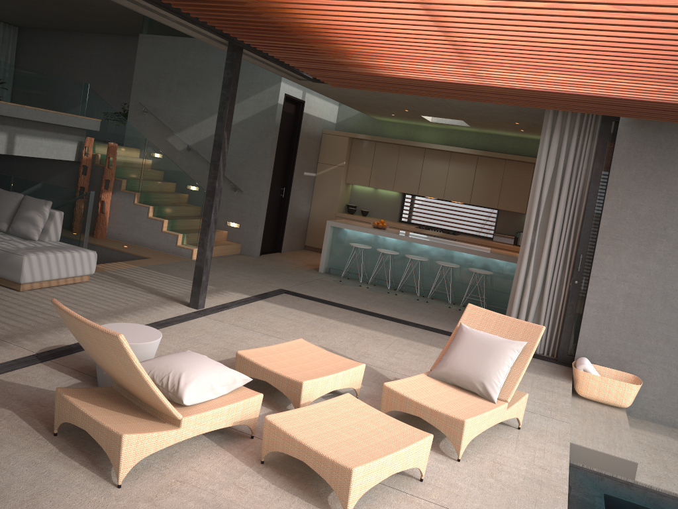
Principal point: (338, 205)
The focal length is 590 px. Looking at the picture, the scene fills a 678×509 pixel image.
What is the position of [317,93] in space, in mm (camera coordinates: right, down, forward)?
(-431, -2231, 11712)

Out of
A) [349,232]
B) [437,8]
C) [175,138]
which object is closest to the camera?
[437,8]

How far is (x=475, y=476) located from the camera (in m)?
3.75

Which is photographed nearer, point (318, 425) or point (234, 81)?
point (318, 425)

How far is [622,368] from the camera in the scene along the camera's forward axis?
6.29m

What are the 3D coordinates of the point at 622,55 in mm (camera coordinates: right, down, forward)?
(1777, -939, 3665)

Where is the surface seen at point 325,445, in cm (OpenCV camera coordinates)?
(-8, 133, 325)

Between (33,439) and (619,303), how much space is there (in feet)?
18.5

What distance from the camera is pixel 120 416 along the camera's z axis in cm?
326

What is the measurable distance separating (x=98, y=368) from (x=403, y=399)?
85.3 inches

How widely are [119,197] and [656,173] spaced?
26.1 feet

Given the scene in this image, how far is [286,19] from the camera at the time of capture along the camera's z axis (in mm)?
4184

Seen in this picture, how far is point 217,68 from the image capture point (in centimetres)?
1082

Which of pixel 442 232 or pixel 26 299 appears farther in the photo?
pixel 442 232

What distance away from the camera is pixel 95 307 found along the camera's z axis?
5961mm

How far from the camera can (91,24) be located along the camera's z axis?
1421cm

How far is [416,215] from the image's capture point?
12.3m

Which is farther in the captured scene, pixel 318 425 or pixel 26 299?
pixel 26 299

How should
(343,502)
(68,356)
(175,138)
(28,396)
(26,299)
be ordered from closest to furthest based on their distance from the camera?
(343,502) < (28,396) < (68,356) < (26,299) < (175,138)

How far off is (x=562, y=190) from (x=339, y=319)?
306cm

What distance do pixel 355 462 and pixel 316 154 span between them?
9.42 metres

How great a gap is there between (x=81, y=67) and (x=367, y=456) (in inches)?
596

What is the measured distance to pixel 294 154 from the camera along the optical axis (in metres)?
11.3
